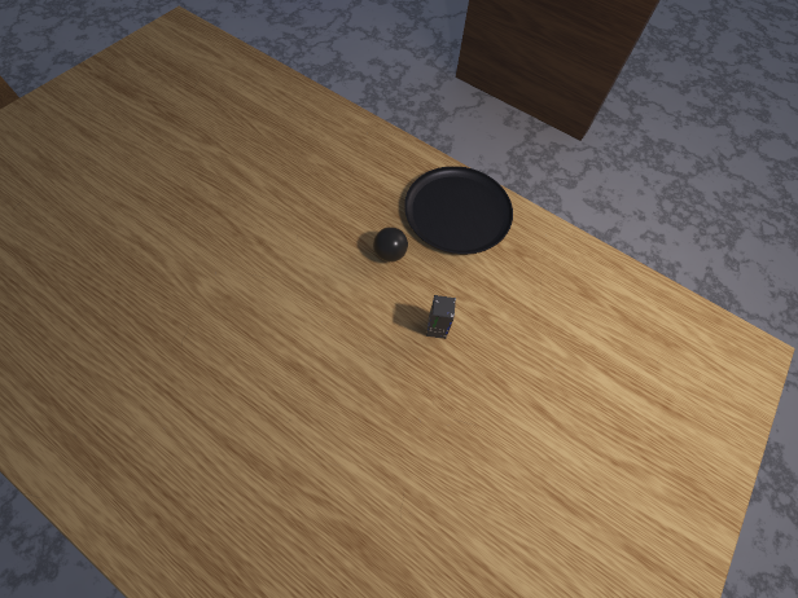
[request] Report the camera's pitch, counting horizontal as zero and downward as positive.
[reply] 63°
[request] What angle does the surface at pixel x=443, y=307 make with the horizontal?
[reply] 0°
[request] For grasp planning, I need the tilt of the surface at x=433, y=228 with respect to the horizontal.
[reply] 0°
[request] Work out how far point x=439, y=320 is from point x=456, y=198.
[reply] 19.8 centimeters
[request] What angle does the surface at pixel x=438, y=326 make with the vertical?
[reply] 0°
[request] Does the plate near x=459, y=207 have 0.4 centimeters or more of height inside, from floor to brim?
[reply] Yes
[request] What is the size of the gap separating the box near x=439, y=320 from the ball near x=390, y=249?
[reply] 7.3 centimeters
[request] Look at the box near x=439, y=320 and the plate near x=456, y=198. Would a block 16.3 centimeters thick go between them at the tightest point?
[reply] No
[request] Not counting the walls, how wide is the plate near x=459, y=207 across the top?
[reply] 13.2 centimeters
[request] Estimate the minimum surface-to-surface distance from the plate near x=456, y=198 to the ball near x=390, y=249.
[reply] 1.9 centimeters
